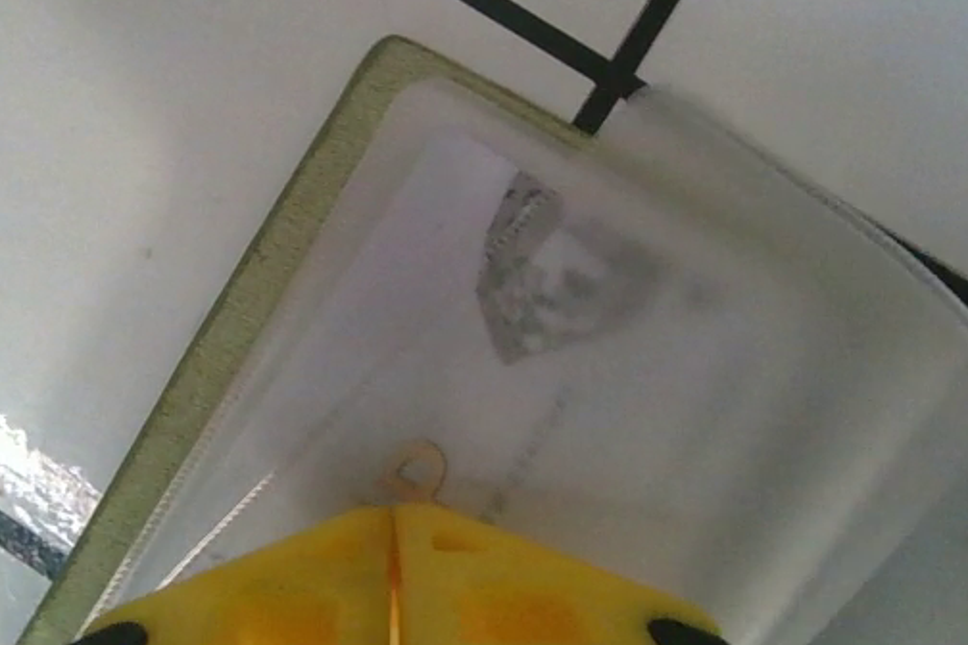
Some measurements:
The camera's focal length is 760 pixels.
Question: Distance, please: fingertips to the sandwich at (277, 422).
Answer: No sandwich in view

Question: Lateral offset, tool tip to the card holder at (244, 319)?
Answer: Left 20 mm

